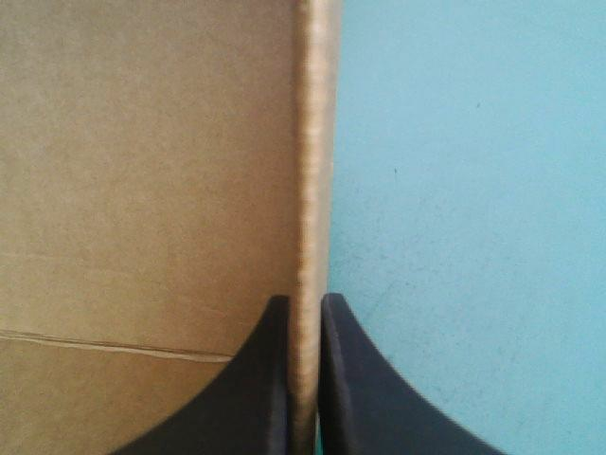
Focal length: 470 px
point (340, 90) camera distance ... 38.8 cm
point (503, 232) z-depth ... 36.1 cm
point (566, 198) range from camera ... 36.5 cm
